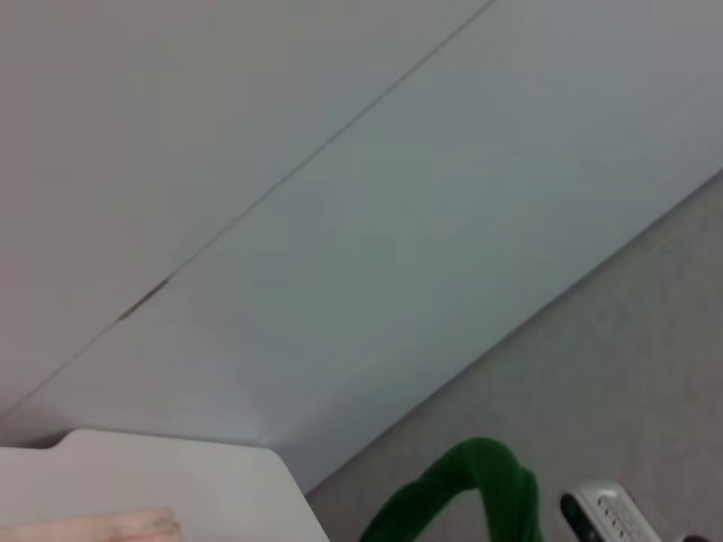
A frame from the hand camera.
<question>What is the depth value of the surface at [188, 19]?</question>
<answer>Somewhere near 34.4cm.</answer>
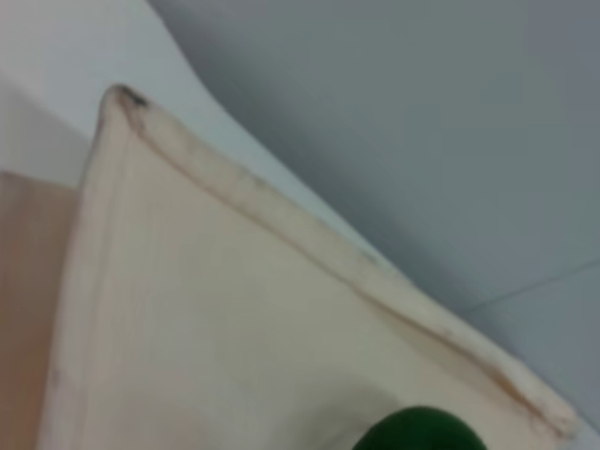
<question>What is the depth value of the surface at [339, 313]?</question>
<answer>Somewhere near 26.4cm.</answer>
